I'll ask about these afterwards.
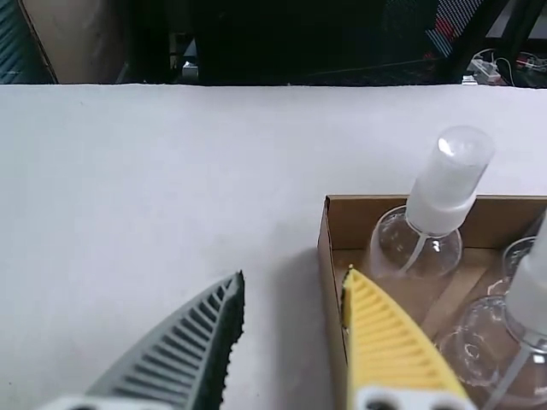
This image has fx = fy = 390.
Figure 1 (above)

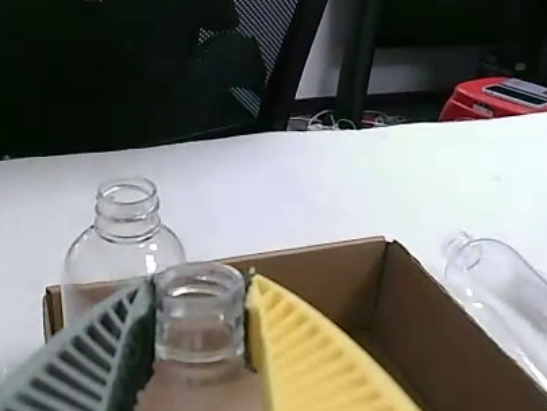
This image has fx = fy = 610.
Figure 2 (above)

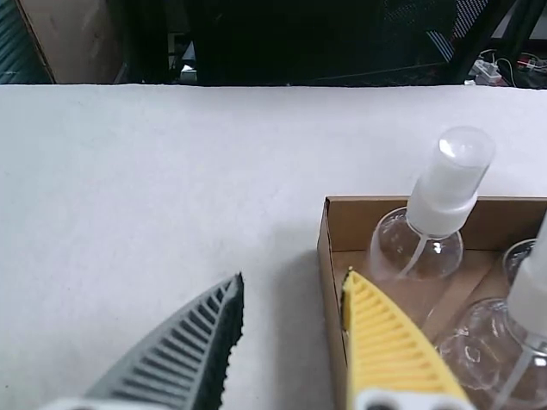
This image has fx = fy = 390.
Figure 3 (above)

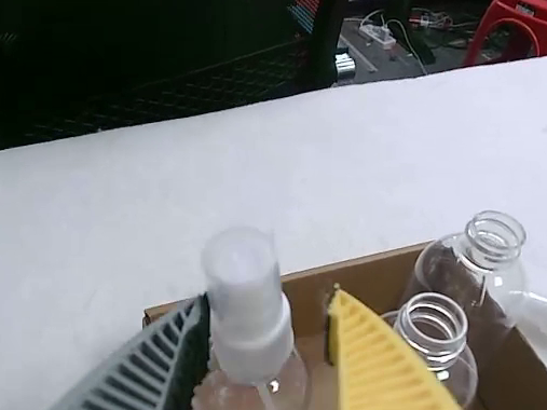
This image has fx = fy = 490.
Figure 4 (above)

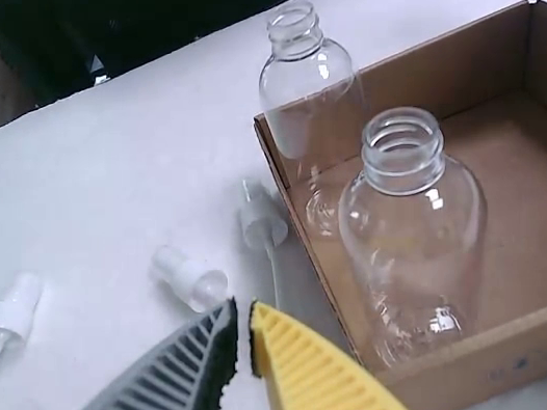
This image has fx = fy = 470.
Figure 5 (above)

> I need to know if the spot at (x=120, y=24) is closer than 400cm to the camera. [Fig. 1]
yes
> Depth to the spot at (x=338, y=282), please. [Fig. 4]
about 24.5cm
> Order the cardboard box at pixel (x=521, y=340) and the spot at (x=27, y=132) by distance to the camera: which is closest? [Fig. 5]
the cardboard box at pixel (x=521, y=340)
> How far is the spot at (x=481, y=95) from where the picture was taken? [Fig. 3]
about 44.4cm
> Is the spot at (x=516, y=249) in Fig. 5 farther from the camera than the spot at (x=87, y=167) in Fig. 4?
no
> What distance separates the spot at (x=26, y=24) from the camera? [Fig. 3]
about 95.4cm
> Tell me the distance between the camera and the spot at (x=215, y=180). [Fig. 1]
about 34.0cm
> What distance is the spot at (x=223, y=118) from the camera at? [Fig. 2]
about 70.7cm
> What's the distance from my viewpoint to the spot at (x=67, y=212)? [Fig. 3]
about 31.4cm
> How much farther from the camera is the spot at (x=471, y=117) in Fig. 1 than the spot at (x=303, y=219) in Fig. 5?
16.7cm
